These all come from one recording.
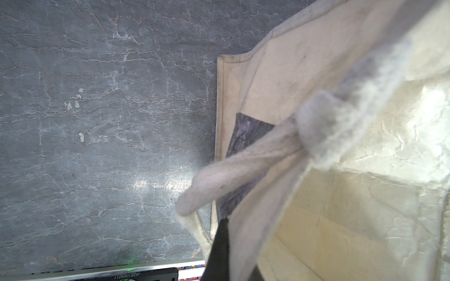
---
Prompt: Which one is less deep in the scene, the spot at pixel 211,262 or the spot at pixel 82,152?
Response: spot at pixel 211,262

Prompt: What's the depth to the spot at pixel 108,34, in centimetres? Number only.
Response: 23.8

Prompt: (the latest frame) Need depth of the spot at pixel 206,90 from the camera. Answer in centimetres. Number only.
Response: 29.4

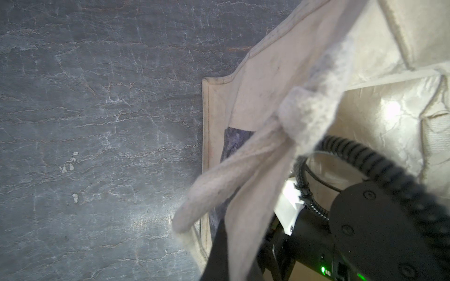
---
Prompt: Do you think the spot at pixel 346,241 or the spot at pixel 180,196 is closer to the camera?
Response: spot at pixel 346,241

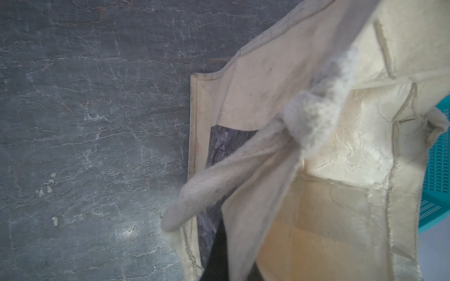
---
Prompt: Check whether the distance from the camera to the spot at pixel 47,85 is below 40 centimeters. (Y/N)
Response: Y.

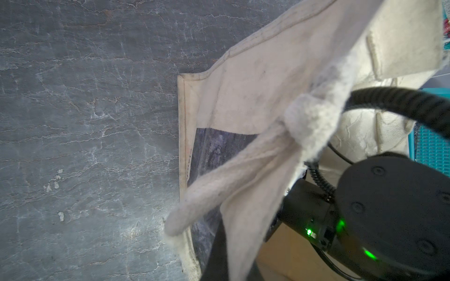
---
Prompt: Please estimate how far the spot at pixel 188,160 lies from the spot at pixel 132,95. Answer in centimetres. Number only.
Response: 15.0

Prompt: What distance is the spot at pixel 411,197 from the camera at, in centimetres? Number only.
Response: 8.4

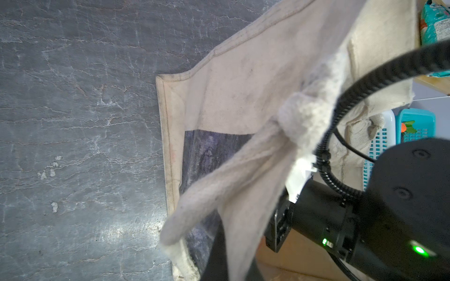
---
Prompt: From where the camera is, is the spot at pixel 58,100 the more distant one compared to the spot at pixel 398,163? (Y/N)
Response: Y.

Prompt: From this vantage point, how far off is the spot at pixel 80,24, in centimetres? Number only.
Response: 23.8

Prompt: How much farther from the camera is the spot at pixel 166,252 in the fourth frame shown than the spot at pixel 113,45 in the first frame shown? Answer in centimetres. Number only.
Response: 6.6

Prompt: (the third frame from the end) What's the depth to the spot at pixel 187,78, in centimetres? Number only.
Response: 30.5

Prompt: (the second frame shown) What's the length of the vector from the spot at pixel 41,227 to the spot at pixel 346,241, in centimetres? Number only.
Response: 40.2

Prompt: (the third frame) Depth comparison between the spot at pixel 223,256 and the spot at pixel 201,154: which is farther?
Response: spot at pixel 201,154

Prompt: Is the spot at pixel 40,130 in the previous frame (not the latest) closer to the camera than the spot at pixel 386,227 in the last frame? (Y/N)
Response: N.

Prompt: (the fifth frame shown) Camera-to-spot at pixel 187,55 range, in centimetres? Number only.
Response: 30.3

